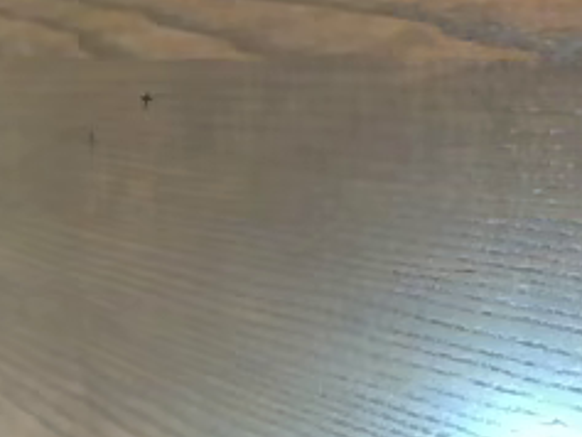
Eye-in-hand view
Range to the point at (457, 305)? Answer: Approx. 10.0 inches.
How much further from the lens than the point at (546, 359) is the point at (332, 386)? Answer: Approx. 1.7 inches.
Depth-wise, which is further back, the point at (566, 288) or the point at (50, 344)? Answer: The point at (50, 344).
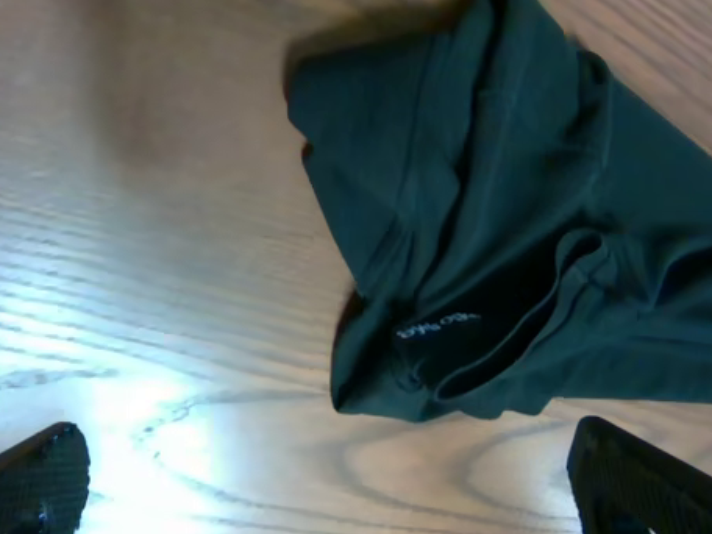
Range to the garment at pixel (547, 233)? Answer: Approx. 12.3 inches.
How much further from the lens than the point at (27, 286) is the point at (270, 395)? Answer: Approx. 2.5 inches.
Depth-wise, which is further back, the point at (559, 208) or the point at (664, 289)? Answer: The point at (664, 289).
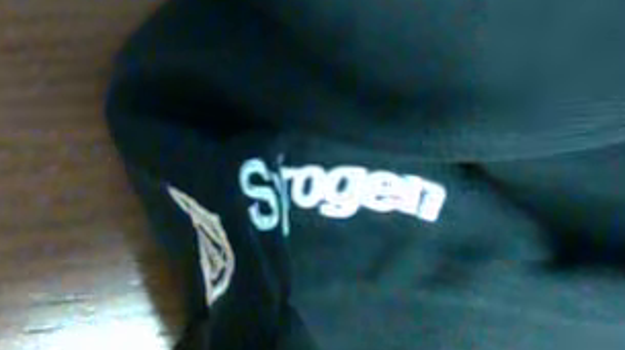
Range to the white logo at pixel (345, 191)? Answer: Approx. 4.9 inches.
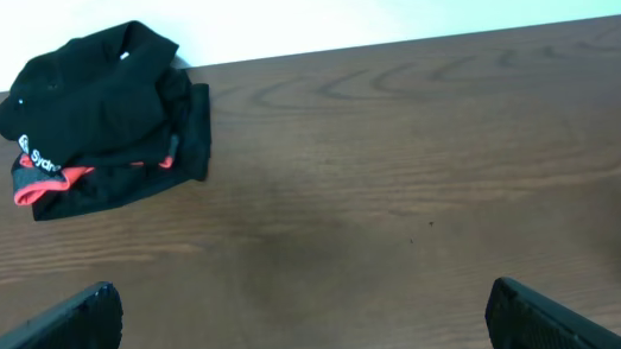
Range to the point at (23, 100)? Answer: Approx. 17.4 inches.
